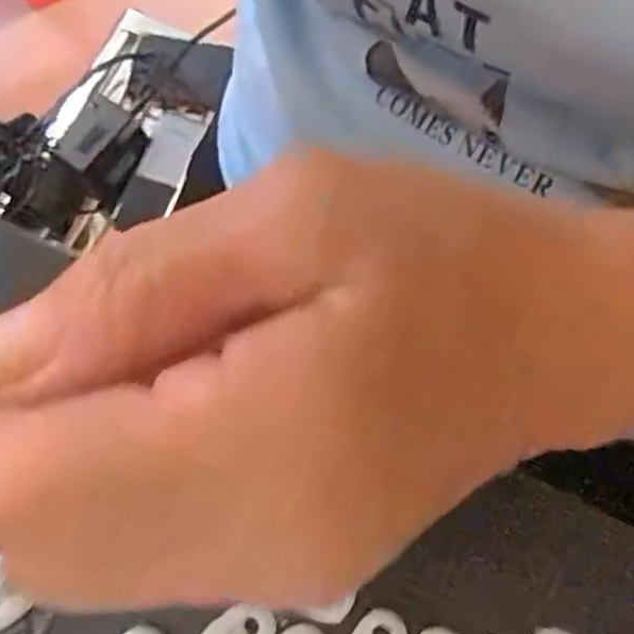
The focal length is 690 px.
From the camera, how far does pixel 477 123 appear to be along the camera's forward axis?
0.829 ft

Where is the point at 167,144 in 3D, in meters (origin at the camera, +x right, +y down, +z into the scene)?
(-0.137, -0.163, 0.710)

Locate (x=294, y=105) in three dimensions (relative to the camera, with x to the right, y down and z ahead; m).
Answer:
(-0.007, -0.089, 0.311)

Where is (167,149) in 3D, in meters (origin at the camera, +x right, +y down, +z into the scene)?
(-0.137, -0.157, 0.707)

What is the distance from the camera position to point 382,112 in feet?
0.93

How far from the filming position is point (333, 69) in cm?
29.8

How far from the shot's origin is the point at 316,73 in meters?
0.30

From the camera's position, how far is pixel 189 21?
1288mm

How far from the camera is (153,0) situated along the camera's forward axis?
1313 mm

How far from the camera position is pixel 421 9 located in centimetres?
22.0

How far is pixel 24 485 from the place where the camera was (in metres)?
0.10

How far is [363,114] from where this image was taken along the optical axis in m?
0.29
